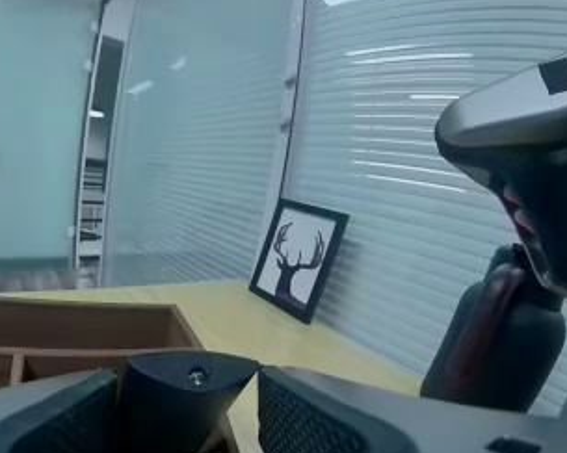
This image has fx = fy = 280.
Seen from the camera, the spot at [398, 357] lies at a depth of 49.2 centimeters.
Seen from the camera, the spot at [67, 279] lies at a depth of 177.4 centimeters.
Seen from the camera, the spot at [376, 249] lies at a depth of 52.9 centimeters.
